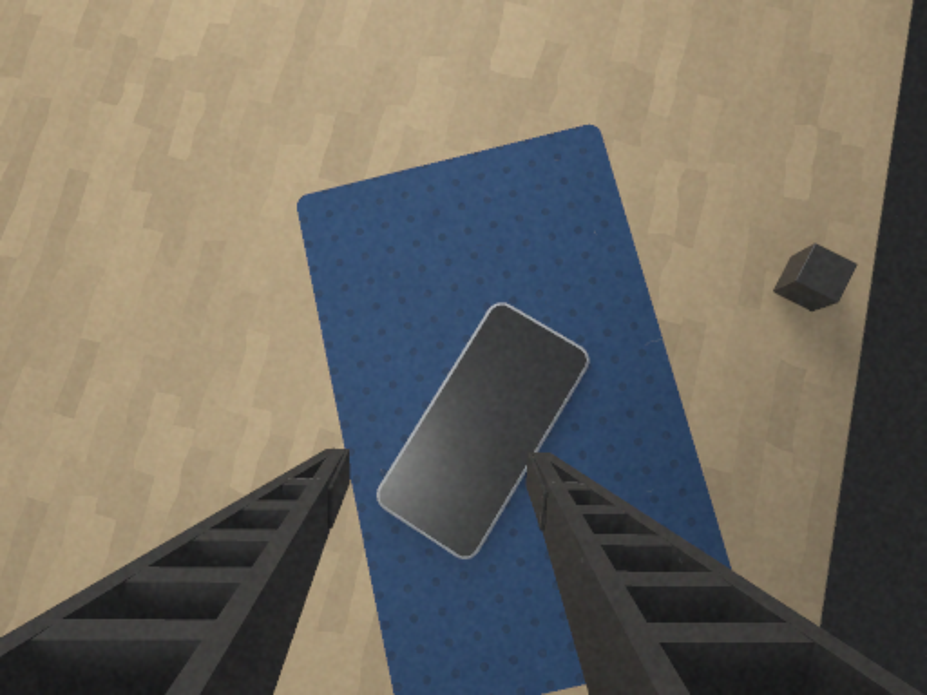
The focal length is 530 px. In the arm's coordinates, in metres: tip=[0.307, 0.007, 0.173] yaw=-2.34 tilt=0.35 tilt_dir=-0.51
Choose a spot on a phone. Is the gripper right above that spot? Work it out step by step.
Phone: pixel (482, 429)
Where the gripper would land: (470, 440)
Offset right in the picture ≈ 0.007 m
Offset up in the picture ≈ 0.007 m
Picture right, in the arm's axes = (cos(yaw), sin(yaw)) = (cos(-2.34), sin(-2.34)) = (-0.696, -0.718)
Picture up, in the arm's axes = (-sin(yaw), cos(yaw)) = (0.718, -0.696)
Move = offset right * picture right + offset up * picture up = 0.007 * (-0.696, -0.718) + 0.007 * (0.718, -0.696) = (0.000, -0.010) m
Target = tip + move = (0.307, 0.007) + (0.000, -0.010) = (0.307, -0.003) m
Distance to move = sqrt(0.000^2 + (-0.010)^2) = 0.010 m
Lined up (within 0.02 m)? 0.010 < 0.02, so yes
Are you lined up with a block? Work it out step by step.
Block: pixel (815, 277)
Where the gripper would land: (470, 440)
Offset right in the picture ≈ 0.207 m
Offset up in the picture ≈ 0.102 m
Picture right, in the arm's axes = (cos(yaw), sin(yaw)) = (cos(-2.34), sin(-2.34)) = (-0.696, -0.718)
Picture up, in the arm's axes = (-sin(yaw), cos(yaw)) = (0.718, -0.696)
Move = offset right * picture right + offset up * picture up = 0.207 * (-0.696, -0.718) + 0.102 * (0.718, -0.696) = (-0.071, -0.220) m
Target = tip + move = (0.307, 0.007) + (-0.071, -0.220) = (0.236, -0.213) m
Distance to move = sqrt((-0.071)^2 + (-0.220)^2) = 0.231 m
Lined up (within 0.02 m)? 0.231 >= 0.02, so no
